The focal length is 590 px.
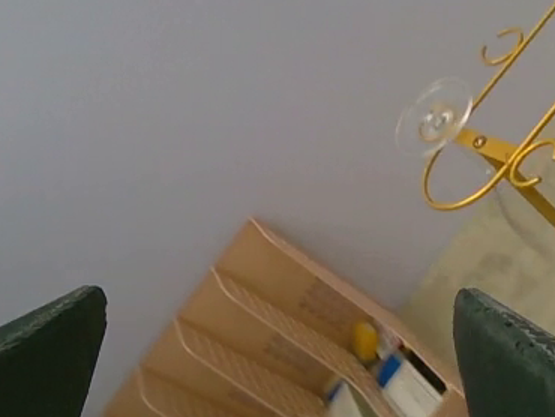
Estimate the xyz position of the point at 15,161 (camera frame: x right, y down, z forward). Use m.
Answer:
(-0.289, -0.052, 0.661)

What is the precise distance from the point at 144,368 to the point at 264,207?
258 millimetres

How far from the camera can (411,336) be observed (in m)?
0.736

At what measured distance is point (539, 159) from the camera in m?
0.791

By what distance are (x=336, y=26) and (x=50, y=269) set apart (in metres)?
0.453

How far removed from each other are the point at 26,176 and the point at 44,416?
23.81 inches

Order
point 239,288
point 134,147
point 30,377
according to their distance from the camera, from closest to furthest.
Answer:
point 30,377 < point 134,147 < point 239,288

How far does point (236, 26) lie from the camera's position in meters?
0.681

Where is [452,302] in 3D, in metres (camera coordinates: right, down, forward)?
(0.236, 0.127, 0.777)

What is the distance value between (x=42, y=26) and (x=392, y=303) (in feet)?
1.919

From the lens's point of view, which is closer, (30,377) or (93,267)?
(30,377)

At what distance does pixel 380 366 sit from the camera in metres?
0.793

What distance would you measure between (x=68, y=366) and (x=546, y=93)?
84.7 cm

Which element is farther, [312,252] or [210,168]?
[312,252]

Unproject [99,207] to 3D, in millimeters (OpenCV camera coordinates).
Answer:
(-209, -1, 703)

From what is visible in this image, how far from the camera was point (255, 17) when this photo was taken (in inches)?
26.93

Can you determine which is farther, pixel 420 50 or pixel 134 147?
pixel 420 50

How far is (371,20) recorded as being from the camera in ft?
2.370

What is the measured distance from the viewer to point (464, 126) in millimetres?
407

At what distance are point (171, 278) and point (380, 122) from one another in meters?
0.339

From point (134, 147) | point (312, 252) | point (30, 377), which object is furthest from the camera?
point (312, 252)

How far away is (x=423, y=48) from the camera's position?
2.470 feet

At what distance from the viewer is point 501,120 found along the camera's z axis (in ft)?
2.686
